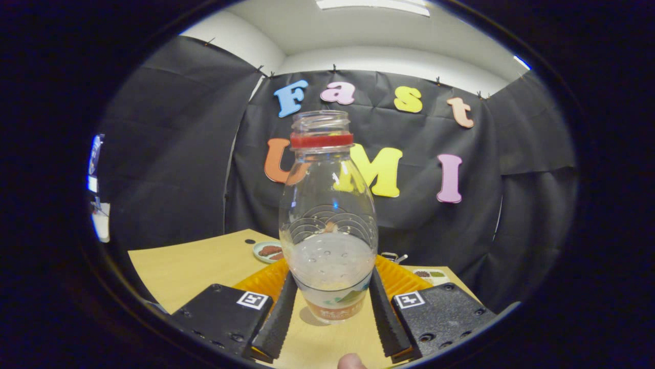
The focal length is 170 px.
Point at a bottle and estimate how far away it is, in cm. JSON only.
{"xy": [328, 222], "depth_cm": 8.7}
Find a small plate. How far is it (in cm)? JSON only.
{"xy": [260, 245], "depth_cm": 67.0}
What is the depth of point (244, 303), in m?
0.059
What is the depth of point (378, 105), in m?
0.878
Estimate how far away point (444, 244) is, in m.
0.676
